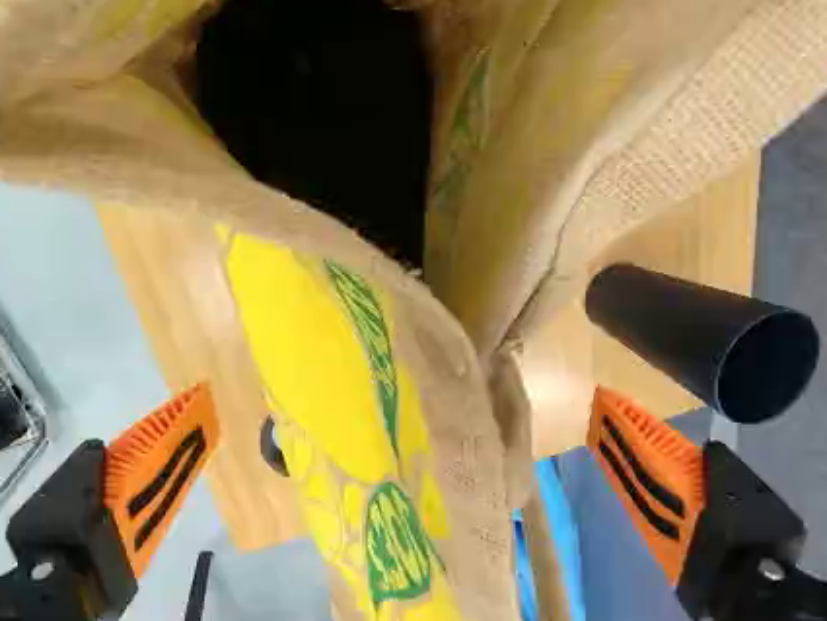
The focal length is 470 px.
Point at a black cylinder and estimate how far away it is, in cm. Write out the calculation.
Position in the image: (757, 347)
Opposite edges: (683, 386), (713, 289)
Span in the image = sqrt((713 - 683)^2 + (386 - 289)^2) = 102 px
Actual span: about 7.6 cm
Distance = focal length * actual span / span in the image = 470 * 7.6 / 102 = 35.0 cm
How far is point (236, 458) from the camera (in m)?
0.445
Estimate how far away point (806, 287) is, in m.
0.494
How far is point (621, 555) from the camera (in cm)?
103.8
